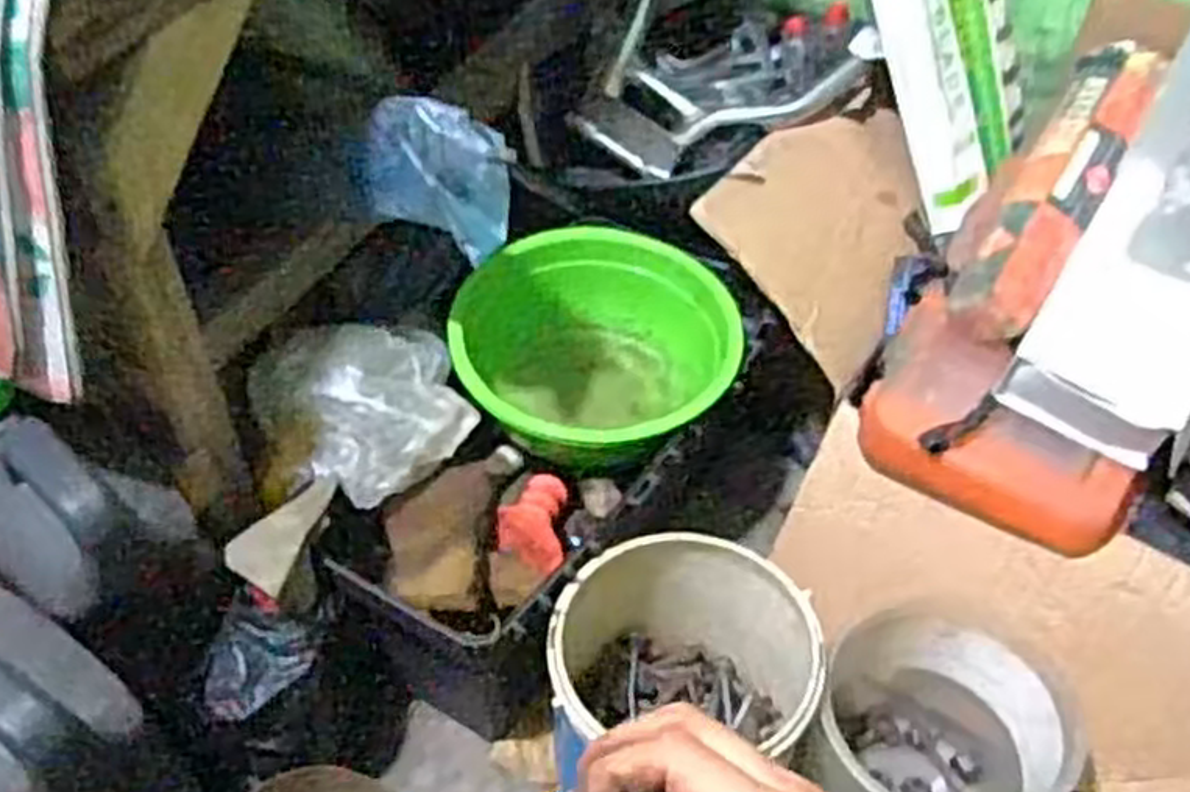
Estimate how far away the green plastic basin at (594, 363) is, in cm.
89.8
